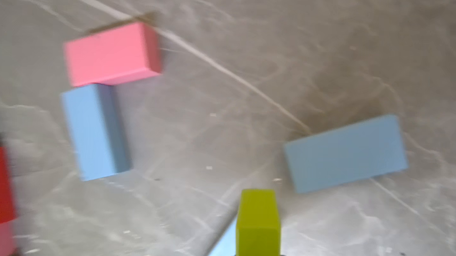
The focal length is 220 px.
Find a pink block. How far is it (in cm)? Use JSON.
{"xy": [116, 56], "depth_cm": 14.0}
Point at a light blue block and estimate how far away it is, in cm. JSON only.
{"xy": [355, 152], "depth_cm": 11.9}
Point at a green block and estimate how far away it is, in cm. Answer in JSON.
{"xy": [258, 225], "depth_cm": 6.4}
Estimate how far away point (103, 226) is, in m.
0.17
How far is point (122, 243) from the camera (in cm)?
17.0
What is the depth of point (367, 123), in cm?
11.7
